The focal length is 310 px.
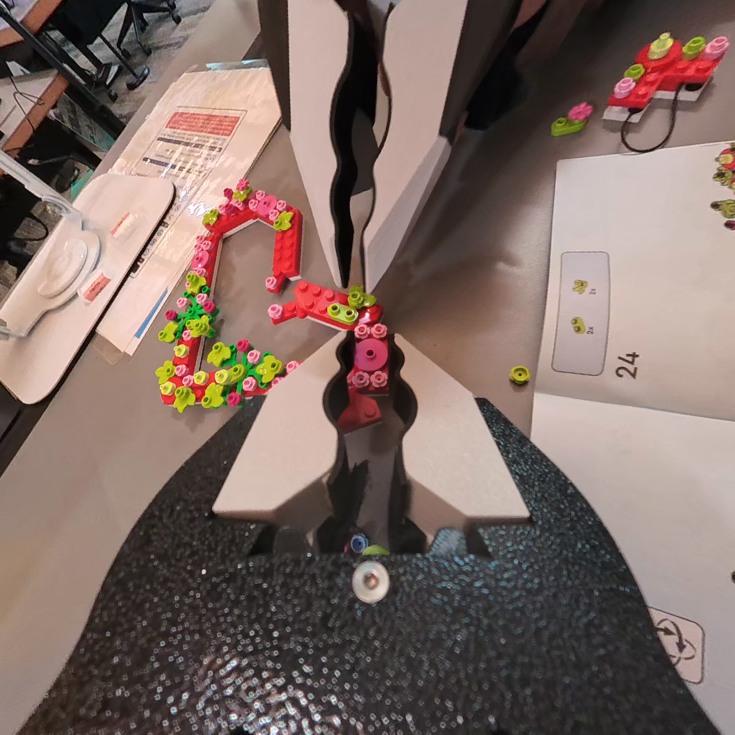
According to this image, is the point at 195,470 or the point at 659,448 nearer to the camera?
the point at 195,470

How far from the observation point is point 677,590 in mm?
97

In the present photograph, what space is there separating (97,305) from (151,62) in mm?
3827

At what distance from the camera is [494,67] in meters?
0.112

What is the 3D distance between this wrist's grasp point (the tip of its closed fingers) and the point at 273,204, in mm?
126

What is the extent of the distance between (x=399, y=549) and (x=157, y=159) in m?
0.409

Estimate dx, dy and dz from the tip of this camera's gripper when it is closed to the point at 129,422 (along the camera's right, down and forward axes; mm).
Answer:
(-161, 52, 56)

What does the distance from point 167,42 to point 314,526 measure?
4.175 m

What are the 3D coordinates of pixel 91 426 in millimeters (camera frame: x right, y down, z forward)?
(-197, 42, 220)

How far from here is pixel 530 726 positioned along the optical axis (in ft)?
0.122

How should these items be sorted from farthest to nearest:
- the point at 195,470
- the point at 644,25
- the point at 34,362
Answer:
1. the point at 34,362
2. the point at 644,25
3. the point at 195,470

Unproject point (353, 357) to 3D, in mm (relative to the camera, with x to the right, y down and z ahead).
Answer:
(-6, -4, 137)

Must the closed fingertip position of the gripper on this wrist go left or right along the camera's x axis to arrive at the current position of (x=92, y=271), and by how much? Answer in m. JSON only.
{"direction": "left", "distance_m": 0.246}

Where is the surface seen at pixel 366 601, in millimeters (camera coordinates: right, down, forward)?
(0, 37, 48)

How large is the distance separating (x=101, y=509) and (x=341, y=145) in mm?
245

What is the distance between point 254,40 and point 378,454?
1.448 feet

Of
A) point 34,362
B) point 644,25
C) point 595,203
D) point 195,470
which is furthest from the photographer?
point 34,362

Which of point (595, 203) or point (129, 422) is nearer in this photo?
point (595, 203)

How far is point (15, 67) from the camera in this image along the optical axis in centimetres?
127.7

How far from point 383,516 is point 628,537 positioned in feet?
0.286

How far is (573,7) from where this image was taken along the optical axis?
0.450 feet

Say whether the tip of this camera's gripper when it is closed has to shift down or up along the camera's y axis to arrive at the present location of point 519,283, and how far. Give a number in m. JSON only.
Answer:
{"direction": "up", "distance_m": 0.025}

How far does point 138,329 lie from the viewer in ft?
0.777

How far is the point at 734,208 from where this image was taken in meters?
0.123

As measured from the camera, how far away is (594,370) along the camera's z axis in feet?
0.391

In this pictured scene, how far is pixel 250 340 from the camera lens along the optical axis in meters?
0.194

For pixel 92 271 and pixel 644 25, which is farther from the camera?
pixel 92 271
